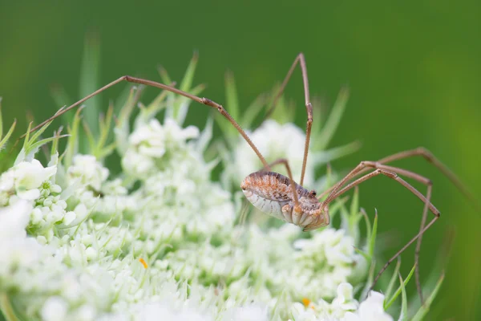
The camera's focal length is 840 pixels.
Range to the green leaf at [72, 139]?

6.1 centimetres

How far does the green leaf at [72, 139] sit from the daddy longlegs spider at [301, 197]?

1.8 centimetres

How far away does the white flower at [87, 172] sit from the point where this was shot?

5.9 centimetres

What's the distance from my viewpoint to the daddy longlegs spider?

6.5 centimetres

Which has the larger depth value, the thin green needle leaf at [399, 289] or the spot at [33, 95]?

the spot at [33, 95]

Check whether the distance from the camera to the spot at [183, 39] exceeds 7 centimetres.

yes

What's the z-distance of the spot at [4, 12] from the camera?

8.8 centimetres

